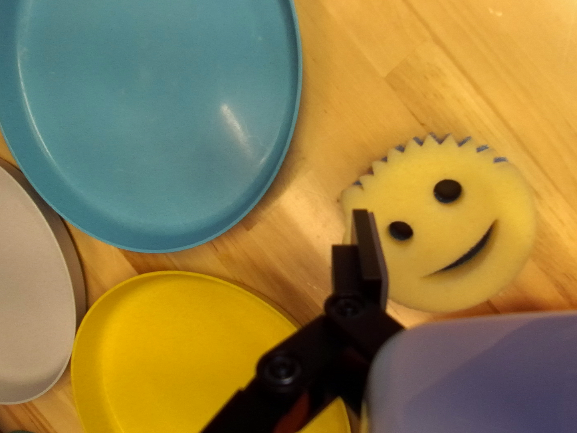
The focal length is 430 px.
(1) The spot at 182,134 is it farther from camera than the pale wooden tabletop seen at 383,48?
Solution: yes
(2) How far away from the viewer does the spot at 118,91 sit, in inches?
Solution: Somewhere near 12.8 inches.
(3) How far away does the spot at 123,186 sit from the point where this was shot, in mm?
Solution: Maybe 343 millimetres.
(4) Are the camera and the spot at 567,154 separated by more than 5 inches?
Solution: yes
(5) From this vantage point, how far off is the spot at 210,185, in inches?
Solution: It's about 12.4 inches away.
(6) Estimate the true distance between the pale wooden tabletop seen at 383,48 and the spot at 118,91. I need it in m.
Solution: 0.194 metres or so.
